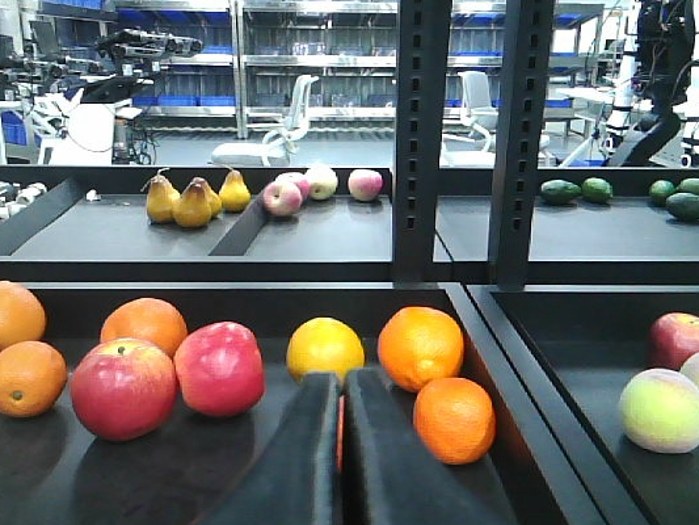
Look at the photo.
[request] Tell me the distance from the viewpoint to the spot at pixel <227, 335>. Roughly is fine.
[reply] around 0.64 m
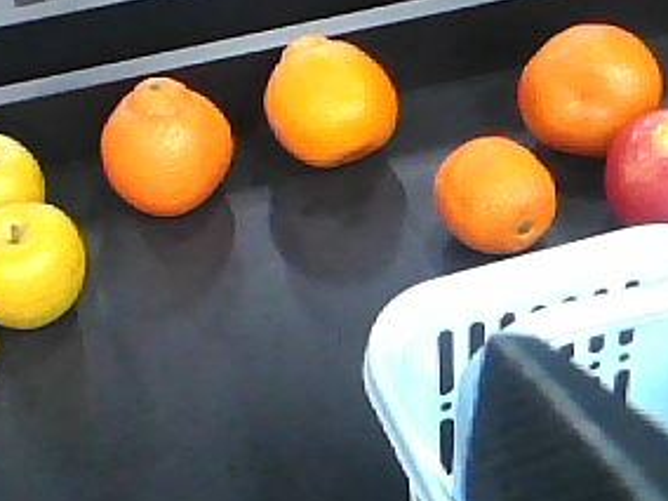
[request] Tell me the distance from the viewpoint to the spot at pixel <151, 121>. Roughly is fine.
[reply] around 0.77 m
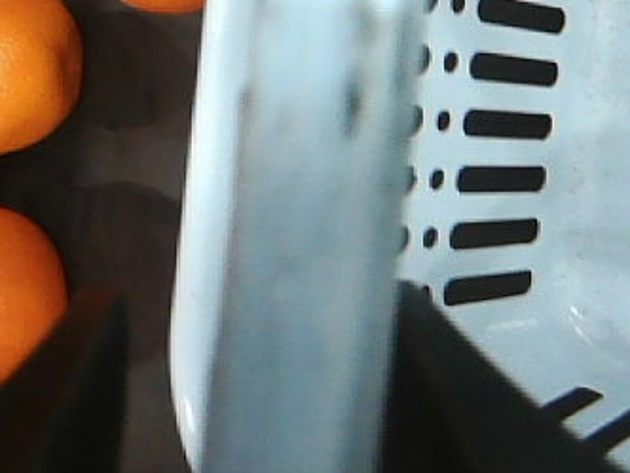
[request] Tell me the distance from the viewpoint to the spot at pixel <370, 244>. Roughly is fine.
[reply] around 0.08 m
